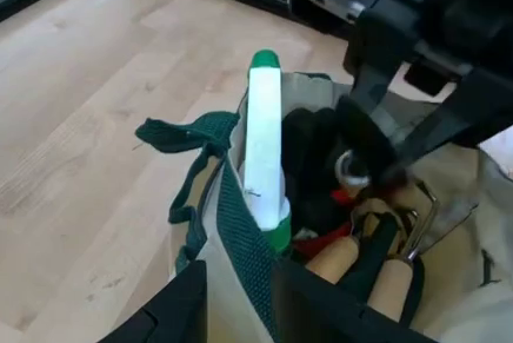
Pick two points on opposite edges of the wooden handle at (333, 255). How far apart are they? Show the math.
True size ~ 1.6 cm
Opposite edges: (325, 248), (348, 268)
Size in pixels = sqrt((348 - 325)**2 + (268 - 248)**2) = 30 px
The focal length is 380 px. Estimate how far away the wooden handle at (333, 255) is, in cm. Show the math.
Distance from the camera = focal length * true size / size in pixels = 380 * 1.6 / 30 = 20.3 cm
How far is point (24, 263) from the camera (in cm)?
26.4
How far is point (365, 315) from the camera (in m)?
0.070
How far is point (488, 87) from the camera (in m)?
0.162
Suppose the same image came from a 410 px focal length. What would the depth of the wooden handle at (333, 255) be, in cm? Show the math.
Distance from the camera = focal length * true size / size in pixels = 410 * 1.6 / 30 = 21.9 cm
